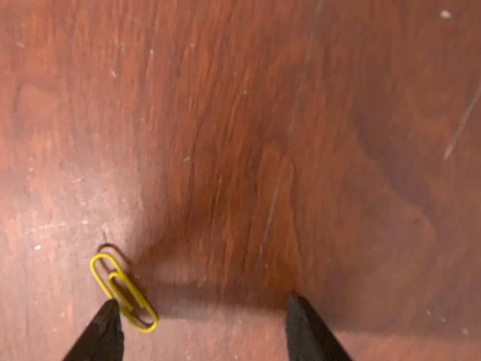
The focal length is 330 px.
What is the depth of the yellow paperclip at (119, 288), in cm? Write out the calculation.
Real span ≈ 2.9 cm
Edges: (94, 255), (152, 330)
Apparent span = √((152 − 94)² + (330 − 255)²) = 95 px
Depth = focal length × real span / apparent span = 330 × 2.9 / 95 = 10.1 cm
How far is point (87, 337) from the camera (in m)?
0.082
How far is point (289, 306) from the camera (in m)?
0.090
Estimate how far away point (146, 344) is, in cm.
10.3
